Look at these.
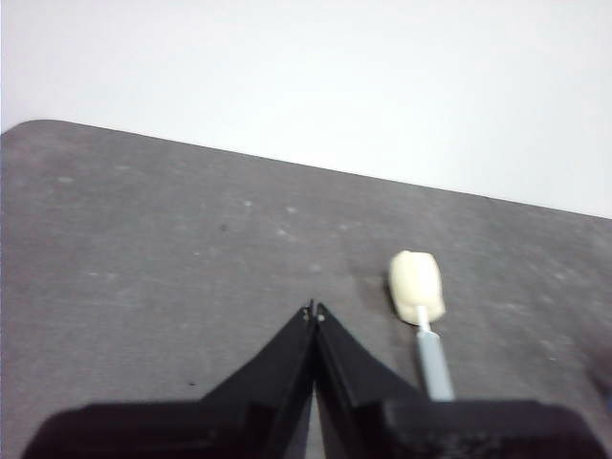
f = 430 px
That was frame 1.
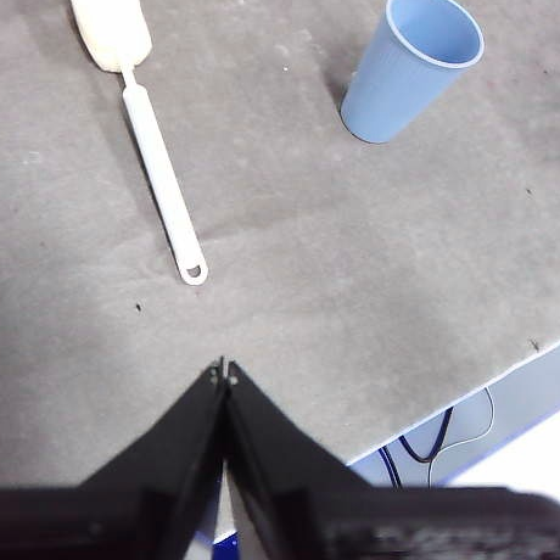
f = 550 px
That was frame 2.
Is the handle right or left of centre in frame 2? Left.
